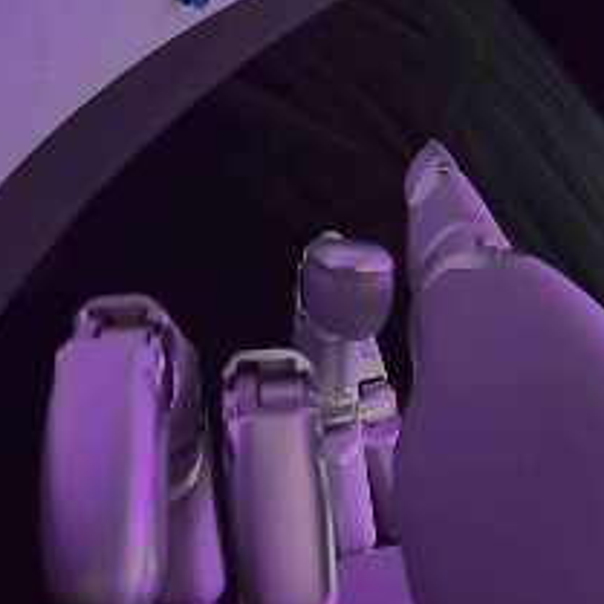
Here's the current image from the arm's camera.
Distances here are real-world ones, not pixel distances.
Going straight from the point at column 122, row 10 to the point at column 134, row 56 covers 4.2 cm.
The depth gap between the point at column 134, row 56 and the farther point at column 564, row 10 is 159.5 cm.
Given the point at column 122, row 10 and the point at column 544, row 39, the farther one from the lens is the point at column 544, row 39.
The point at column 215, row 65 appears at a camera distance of 39.3 cm.
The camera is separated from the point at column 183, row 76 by 35.3 cm.
